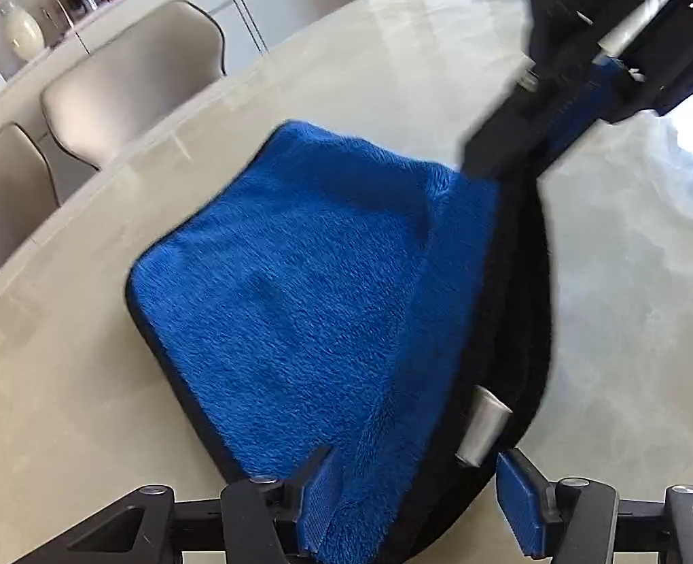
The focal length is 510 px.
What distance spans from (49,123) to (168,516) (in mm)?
1202

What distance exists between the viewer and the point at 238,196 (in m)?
0.351

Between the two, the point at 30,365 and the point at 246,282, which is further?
the point at 30,365

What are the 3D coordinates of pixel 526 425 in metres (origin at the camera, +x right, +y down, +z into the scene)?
(0.063, 0.050, 0.166)

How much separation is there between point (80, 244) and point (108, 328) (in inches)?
7.63

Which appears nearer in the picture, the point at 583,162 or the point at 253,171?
the point at 583,162

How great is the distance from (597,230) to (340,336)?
0.449ft

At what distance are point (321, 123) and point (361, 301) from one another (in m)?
0.248

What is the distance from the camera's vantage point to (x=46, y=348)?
1.251ft

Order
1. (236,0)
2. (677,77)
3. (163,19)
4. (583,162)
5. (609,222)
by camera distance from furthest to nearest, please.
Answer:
(236,0), (163,19), (583,162), (609,222), (677,77)

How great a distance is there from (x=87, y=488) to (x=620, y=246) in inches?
12.46

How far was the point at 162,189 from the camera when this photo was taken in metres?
0.481

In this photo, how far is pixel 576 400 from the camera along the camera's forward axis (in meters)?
0.178

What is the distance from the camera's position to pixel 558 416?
177mm

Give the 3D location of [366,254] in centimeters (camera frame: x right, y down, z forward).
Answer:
(1.0, -1.4, 25.5)

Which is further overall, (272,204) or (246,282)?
(272,204)

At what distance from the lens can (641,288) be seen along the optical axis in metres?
0.199

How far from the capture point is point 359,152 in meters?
0.292

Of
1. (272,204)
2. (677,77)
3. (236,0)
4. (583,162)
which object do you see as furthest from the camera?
(236,0)

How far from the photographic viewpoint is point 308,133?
339 millimetres

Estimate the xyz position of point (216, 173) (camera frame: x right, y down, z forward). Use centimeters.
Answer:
(-12.0, -9.9, 44.9)

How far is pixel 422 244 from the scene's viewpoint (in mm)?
242

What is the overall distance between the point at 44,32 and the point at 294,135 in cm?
137.3
